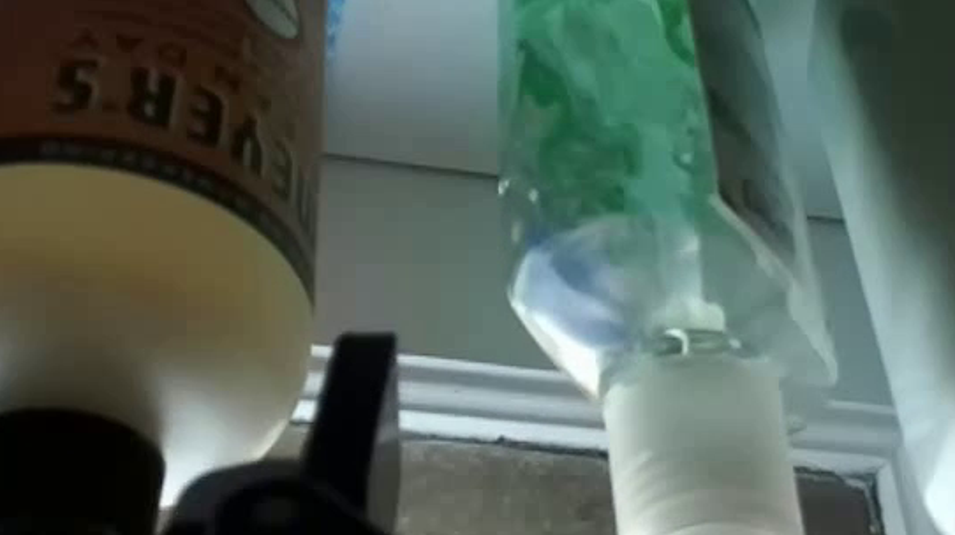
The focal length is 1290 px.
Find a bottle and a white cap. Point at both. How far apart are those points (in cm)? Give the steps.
Bottle: at (665, 289), depth ≈ 20.0 cm
White cap: at (696, 412), depth ≈ 19.3 cm
Gap in the image plane ≈ 1.9 cm
Depth gap = 20.0 - 19.3 = 0.7 cm
Straight-line distance = √(gap in the image plane² + depth gap²) = √(1.9² + 0.7²) = 2.0 cm
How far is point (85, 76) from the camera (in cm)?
18.5
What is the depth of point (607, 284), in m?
0.201
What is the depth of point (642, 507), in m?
0.190
